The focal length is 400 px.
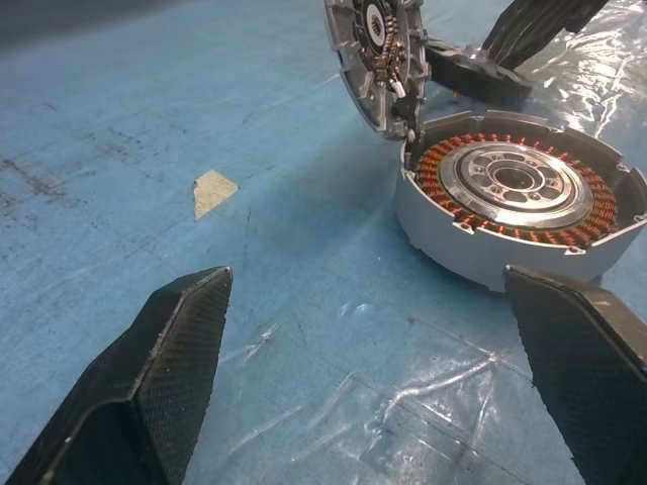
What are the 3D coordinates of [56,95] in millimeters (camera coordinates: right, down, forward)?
(-186, -104, 272)

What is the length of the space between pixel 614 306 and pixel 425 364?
0.07 m

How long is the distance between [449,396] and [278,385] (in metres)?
0.05

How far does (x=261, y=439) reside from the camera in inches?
4.54

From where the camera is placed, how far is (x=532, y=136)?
18.4 cm

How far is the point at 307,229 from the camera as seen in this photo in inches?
7.00

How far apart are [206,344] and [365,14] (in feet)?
0.44

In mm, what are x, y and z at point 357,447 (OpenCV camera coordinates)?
(10, 58, 114)

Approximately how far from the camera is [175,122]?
0.806ft

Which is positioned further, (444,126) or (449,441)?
(444,126)

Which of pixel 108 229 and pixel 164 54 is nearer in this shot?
pixel 108 229

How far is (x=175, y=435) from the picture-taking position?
0.07m

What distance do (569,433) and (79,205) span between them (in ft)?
0.68

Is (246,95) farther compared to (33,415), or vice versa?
(246,95)

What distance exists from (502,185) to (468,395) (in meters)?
0.08

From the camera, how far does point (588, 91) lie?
28.5cm

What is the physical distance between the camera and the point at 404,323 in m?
0.14

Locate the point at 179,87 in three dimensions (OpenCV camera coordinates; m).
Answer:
(-0.103, -0.112, 0.282)

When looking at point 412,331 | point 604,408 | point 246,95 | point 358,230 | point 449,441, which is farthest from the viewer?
point 246,95

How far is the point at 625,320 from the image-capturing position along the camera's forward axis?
6.9 cm

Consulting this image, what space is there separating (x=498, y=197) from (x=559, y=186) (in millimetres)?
28

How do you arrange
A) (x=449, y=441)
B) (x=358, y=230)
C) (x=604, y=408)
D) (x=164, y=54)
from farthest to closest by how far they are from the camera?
(x=164, y=54) > (x=358, y=230) > (x=449, y=441) > (x=604, y=408)

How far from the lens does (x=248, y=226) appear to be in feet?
0.59
